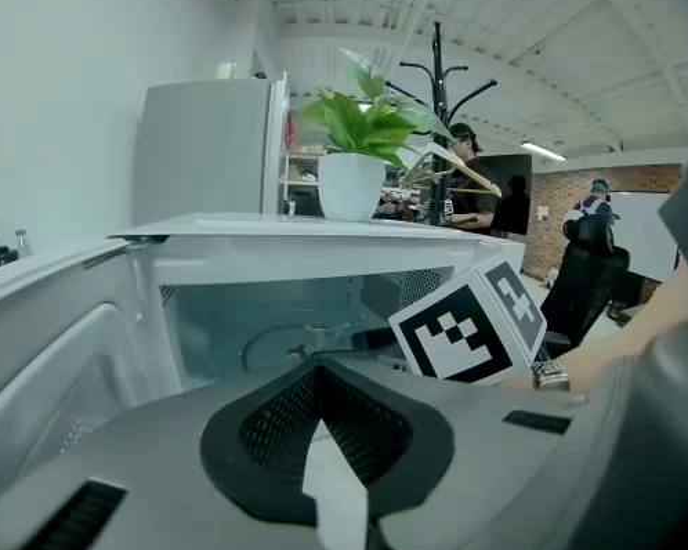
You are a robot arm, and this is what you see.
* **depth reading for point (441, 86):** 54.1 centimetres
* **point (409, 324) depth (from camera):** 13.9 centimetres
* **point (442, 293) ↔ point (335, 108) distance:** 21.6 centimetres
